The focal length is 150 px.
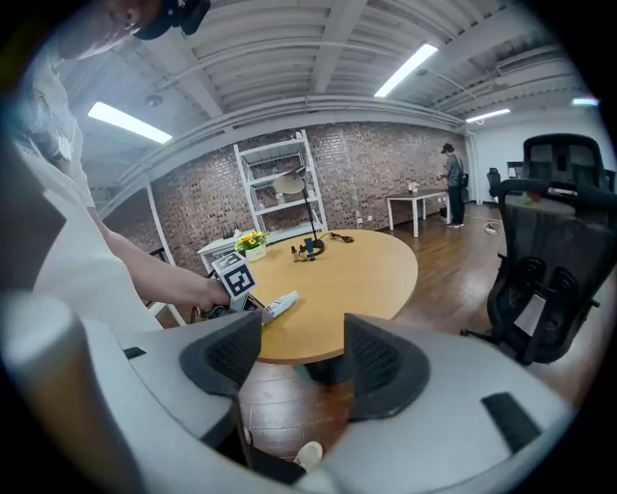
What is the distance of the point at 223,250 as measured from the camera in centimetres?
197.3

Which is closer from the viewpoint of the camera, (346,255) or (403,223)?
(346,255)

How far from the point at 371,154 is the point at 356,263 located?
3.03 m

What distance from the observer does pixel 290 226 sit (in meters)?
2.74

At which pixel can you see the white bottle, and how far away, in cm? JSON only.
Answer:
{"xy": [279, 305], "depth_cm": 39.0}

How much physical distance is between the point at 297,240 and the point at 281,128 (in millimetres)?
2397

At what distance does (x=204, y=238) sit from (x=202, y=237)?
0.05m

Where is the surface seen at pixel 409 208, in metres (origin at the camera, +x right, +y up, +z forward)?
(2.471, 0.773, 2.985)

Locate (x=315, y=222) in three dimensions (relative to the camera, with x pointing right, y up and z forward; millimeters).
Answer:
(191, 346, 2616)

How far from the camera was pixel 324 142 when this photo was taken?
8.052ft

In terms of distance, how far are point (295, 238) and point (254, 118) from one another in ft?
7.51

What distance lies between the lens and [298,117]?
2251 millimetres

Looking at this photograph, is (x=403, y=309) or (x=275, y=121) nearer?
(x=403, y=309)

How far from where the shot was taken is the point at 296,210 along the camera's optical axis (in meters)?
2.69

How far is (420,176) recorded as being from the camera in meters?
2.85

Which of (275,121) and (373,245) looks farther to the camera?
(275,121)

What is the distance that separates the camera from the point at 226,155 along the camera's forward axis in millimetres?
2276

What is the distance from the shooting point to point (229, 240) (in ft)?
6.69
